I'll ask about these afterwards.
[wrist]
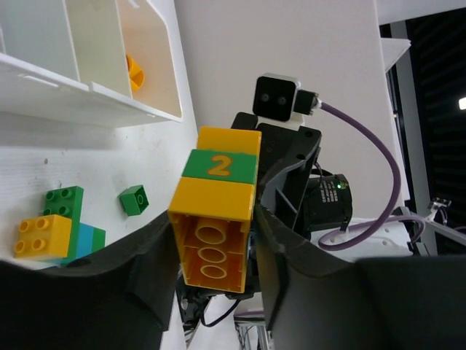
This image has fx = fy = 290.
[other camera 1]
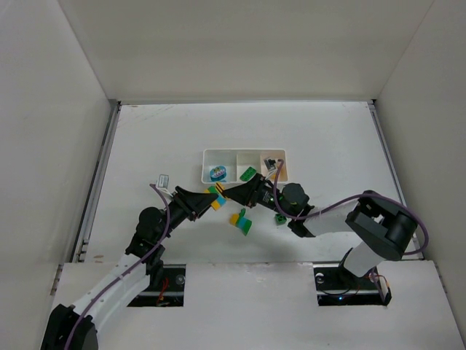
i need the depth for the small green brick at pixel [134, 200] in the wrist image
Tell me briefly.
36.7 cm or so.
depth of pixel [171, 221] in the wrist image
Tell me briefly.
11.1 cm.
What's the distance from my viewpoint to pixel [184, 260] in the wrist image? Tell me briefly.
13.3 cm from the camera.
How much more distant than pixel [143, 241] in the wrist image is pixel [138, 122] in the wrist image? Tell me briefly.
Close to 25.6 cm.
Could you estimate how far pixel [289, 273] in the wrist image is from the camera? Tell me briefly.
Somewhere near 7.5 cm.
